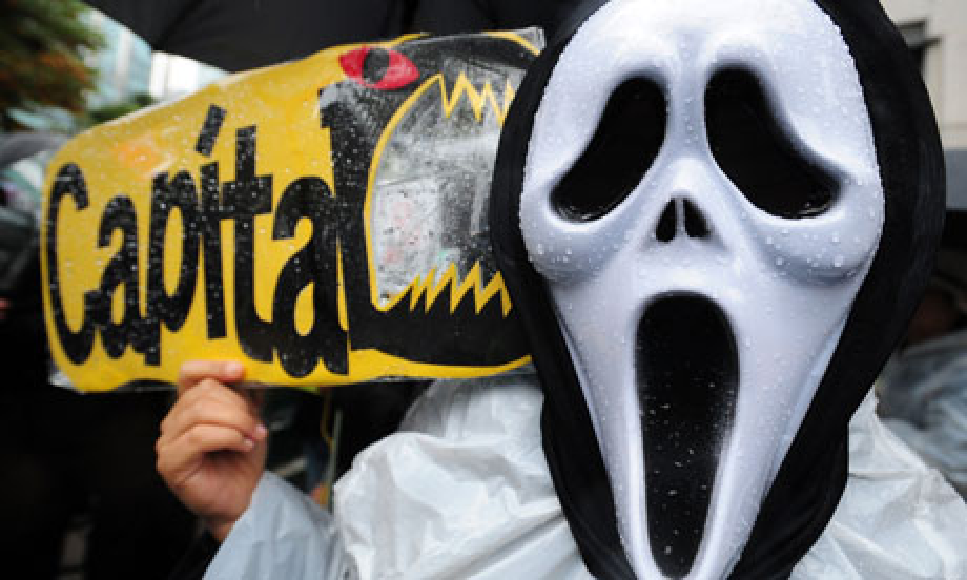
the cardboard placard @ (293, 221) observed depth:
27.5 inches
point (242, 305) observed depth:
27.7 inches
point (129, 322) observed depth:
29.5 inches
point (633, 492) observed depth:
20.2 inches
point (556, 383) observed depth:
22.4 inches
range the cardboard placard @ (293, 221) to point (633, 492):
14.1 inches
